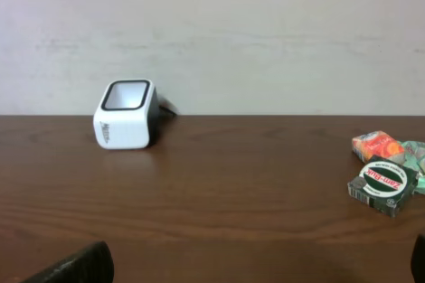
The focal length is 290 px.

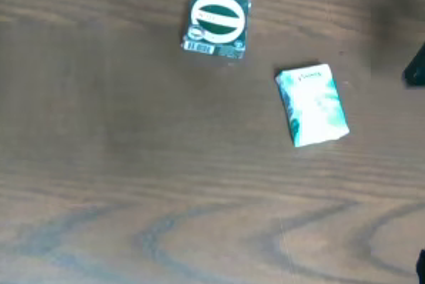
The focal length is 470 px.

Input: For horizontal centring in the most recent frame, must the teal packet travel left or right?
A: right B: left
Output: B: left
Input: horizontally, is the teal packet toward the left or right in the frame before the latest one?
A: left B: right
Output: B: right
